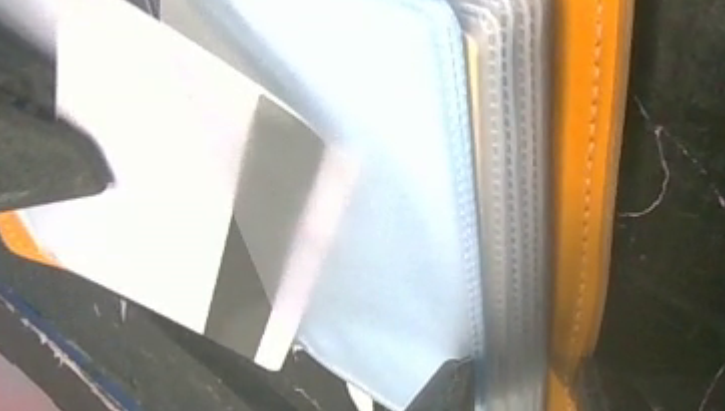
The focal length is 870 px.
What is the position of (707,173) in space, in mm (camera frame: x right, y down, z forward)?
(48, -5, 115)

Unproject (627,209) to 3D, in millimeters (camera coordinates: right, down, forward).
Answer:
(41, 0, 129)

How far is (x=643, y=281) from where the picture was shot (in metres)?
0.133

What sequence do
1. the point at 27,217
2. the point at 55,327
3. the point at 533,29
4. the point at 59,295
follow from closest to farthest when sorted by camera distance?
the point at 533,29
the point at 27,217
the point at 59,295
the point at 55,327

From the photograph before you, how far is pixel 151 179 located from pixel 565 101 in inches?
3.33

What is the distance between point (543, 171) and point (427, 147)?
1.7cm

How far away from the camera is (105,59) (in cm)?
15.9

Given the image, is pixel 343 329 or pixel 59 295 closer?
pixel 343 329

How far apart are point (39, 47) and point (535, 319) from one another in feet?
0.338

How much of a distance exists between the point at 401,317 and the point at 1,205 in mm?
76

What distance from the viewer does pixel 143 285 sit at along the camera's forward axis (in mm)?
190

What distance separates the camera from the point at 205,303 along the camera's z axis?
0.607 feet

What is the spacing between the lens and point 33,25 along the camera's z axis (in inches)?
6.72

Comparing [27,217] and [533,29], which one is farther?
[27,217]

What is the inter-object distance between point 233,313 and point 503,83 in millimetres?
94

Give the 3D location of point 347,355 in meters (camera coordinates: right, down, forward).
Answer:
(-0.002, 0.030, 0.173)

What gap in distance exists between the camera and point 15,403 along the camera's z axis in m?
0.490

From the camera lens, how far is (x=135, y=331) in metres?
0.320

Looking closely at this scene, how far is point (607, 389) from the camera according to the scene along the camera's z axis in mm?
116

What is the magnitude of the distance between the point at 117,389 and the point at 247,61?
0.251m

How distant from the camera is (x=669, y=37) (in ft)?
0.363

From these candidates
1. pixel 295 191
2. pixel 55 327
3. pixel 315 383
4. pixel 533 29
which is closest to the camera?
pixel 533 29

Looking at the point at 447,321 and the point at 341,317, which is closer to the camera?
the point at 447,321
